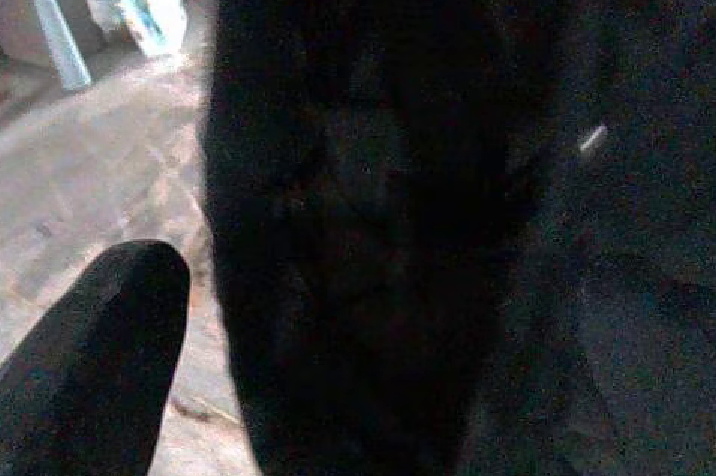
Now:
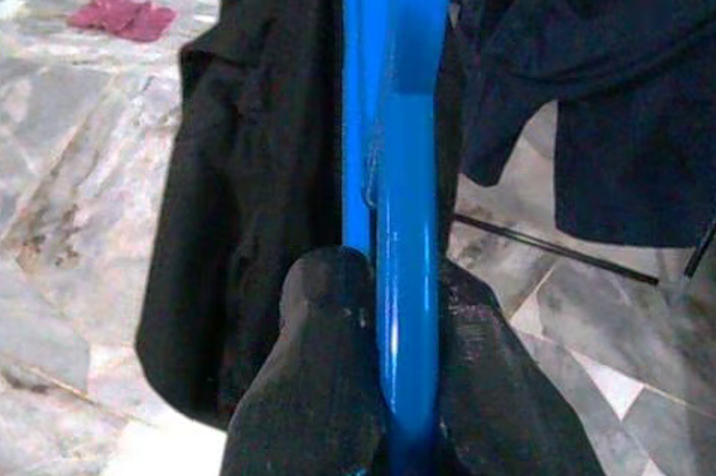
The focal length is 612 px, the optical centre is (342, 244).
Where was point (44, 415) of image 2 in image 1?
[207, 443]
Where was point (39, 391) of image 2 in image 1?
[203, 419]
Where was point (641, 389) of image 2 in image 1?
out of view
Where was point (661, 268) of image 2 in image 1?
out of view
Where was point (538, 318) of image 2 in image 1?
out of view
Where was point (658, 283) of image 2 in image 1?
out of view
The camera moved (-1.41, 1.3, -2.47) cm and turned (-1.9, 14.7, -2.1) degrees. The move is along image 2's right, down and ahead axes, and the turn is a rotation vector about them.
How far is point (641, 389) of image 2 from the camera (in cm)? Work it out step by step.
Match in image 1: out of view, so can't triangulate
Estimated depth ~ 107.3 cm
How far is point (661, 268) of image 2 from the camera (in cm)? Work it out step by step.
Match in image 1: out of view, so can't triangulate
Estimated depth ~ 132.0 cm
